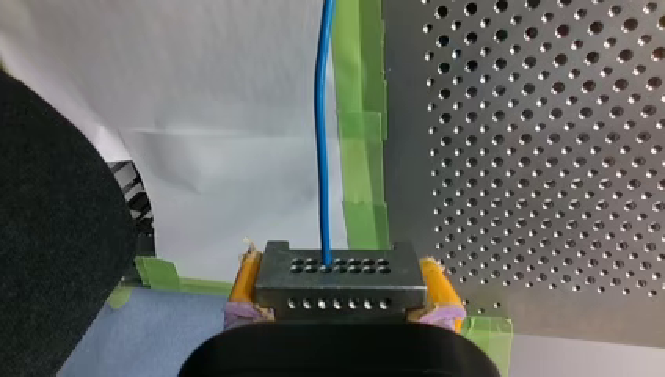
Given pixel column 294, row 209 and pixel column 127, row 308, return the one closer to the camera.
pixel column 294, row 209
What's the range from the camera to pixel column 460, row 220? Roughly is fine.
approximately 429 mm
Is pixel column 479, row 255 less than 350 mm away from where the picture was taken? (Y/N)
N
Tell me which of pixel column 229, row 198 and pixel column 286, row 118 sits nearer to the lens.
pixel column 286, row 118
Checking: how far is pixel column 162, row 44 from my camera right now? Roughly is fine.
approximately 437 mm
